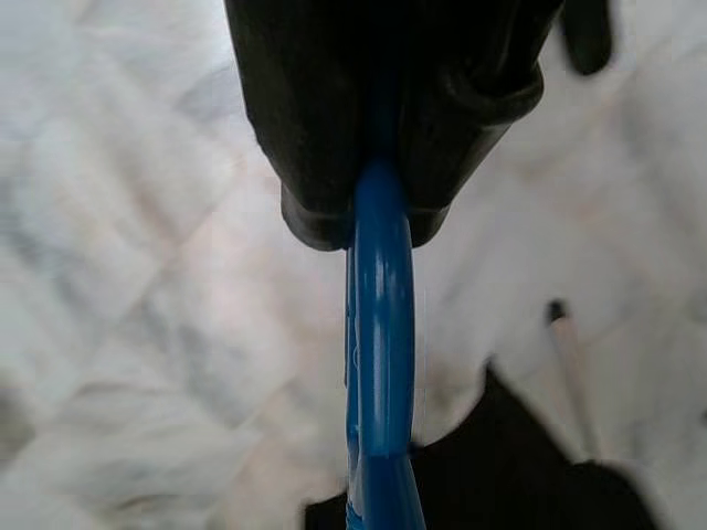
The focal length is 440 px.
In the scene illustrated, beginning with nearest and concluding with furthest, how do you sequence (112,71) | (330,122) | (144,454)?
(330,122)
(112,71)
(144,454)

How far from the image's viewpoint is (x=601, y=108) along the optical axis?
24.60 inches

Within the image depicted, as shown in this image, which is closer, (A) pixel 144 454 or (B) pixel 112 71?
(B) pixel 112 71

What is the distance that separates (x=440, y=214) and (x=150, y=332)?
75.1 centimetres

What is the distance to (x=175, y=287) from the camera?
0.69 metres

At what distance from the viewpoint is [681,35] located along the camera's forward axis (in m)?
0.60

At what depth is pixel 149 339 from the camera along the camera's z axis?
0.74 m

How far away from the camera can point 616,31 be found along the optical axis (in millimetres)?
605

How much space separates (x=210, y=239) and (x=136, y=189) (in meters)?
0.13

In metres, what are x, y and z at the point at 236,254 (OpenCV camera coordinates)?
(-0.177, -0.020, 0.666)

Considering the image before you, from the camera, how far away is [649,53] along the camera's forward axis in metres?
0.61

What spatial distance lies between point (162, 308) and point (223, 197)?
21.6cm

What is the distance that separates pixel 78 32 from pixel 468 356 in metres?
0.73

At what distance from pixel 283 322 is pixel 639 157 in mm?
594

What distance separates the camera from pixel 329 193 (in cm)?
7.1

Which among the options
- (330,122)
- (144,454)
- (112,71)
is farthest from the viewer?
(144,454)

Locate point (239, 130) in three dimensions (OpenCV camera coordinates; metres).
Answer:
(-0.163, -0.196, 0.625)

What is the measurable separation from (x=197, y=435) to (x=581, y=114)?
834mm

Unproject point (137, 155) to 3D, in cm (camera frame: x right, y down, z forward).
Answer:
(-31.6, -16.5, 63.9)

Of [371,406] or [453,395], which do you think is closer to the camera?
[371,406]

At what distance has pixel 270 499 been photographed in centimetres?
81.2

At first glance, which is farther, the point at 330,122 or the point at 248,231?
the point at 248,231

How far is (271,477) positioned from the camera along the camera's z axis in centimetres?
79.9
